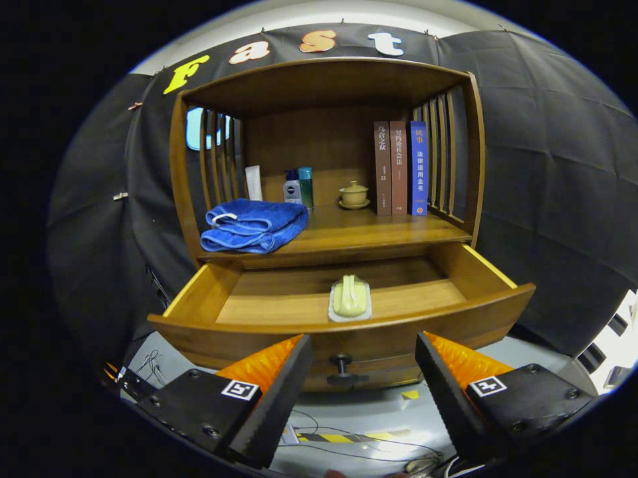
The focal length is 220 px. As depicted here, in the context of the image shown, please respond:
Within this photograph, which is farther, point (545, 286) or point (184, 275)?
point (184, 275)

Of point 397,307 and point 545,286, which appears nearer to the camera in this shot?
point 397,307

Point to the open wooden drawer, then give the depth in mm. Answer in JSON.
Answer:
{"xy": [306, 326], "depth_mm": 181}

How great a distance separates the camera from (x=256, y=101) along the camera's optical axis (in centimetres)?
42.6

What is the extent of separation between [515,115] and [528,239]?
61.6 centimetres

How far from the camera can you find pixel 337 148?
60.3cm

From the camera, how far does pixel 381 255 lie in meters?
0.492

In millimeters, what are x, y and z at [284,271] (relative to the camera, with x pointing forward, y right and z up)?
(500, -83, -86)

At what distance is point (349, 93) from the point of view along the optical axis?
430 mm

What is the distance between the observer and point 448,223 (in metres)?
0.403

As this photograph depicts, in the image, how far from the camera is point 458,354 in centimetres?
8.4

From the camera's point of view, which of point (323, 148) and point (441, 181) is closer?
point (441, 181)

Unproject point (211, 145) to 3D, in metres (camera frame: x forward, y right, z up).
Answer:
(0.424, -0.267, 0.250)

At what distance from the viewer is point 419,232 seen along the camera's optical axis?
1.234 feet

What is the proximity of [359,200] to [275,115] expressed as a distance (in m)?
0.413

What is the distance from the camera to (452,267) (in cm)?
36.3

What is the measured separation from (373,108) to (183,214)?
602 millimetres

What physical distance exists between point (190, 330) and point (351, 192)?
0.505m
